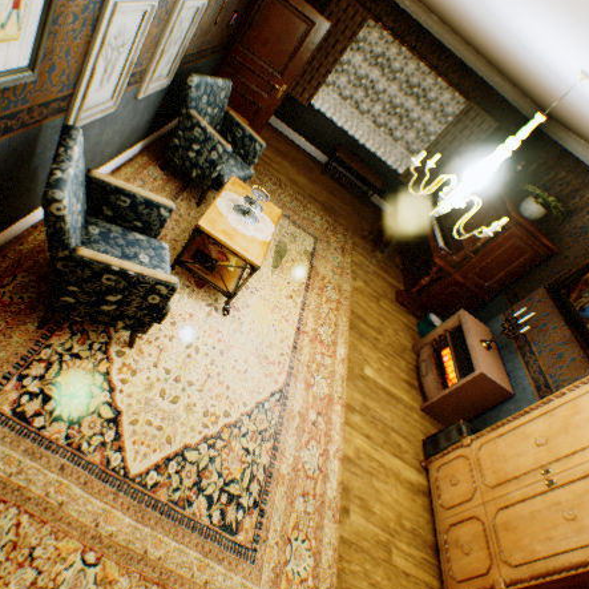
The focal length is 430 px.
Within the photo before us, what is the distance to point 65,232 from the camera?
2.32m

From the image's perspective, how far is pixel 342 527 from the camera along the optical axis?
3.51 meters

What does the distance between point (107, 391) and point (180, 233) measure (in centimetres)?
222

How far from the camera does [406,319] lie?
6.87m

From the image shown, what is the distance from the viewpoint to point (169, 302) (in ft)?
10.1

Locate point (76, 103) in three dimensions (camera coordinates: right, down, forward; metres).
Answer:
(-1.54, -1.34, 2.85)

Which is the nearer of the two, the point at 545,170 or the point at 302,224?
the point at 302,224

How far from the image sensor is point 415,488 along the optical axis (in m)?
4.39

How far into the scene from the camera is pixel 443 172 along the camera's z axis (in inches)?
344

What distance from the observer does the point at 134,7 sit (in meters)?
2.83

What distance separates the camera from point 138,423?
2907mm

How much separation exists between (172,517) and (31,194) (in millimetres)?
2597

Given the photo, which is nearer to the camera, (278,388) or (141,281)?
(141,281)

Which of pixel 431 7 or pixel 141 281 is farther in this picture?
pixel 431 7

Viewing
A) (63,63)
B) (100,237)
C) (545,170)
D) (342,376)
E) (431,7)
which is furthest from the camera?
(545,170)

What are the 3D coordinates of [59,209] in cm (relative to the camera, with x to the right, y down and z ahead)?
(-129, -46, 220)

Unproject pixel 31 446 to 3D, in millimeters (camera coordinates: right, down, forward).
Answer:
(-1579, 906, 2380)

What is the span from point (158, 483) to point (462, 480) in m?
2.91

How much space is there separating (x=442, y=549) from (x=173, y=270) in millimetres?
3569

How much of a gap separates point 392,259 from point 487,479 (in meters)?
4.84

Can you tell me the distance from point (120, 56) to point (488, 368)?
483cm

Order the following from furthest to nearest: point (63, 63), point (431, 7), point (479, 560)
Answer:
point (431, 7)
point (479, 560)
point (63, 63)

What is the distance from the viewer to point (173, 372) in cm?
339
